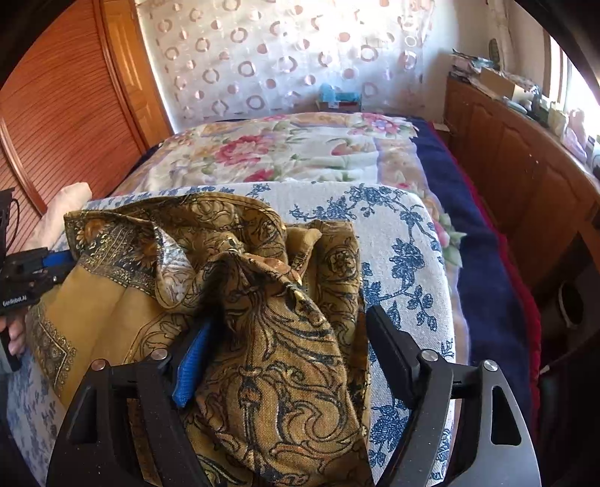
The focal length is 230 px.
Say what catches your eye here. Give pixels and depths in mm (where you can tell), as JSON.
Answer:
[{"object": "wooden shutter door", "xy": [56, 124]}, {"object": "blue-flowered cloth", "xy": [405, 262], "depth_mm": 138}]

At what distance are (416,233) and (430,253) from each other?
1.8 cm

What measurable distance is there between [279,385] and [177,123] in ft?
7.935

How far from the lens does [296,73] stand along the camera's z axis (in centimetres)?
137.6

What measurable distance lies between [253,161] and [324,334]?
81.9cm

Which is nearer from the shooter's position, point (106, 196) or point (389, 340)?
point (389, 340)

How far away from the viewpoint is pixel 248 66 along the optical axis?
1.347 metres

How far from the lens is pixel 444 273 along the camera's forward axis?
0.132 metres

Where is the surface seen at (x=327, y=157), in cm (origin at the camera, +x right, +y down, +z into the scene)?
(11.3, -31.3, 73.7)

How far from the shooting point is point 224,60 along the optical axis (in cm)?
131.0

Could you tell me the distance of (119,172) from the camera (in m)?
0.879

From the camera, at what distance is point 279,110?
163.5 centimetres

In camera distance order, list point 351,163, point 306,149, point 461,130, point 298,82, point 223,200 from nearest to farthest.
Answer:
point 223,200 → point 351,163 → point 306,149 → point 461,130 → point 298,82

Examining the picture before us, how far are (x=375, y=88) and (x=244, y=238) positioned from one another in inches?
71.84

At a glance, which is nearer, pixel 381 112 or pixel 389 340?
pixel 389 340

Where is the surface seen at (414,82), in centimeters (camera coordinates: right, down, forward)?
(90.7, -125.3, 122.5)

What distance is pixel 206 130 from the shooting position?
1.090 meters

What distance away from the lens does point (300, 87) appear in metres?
1.464
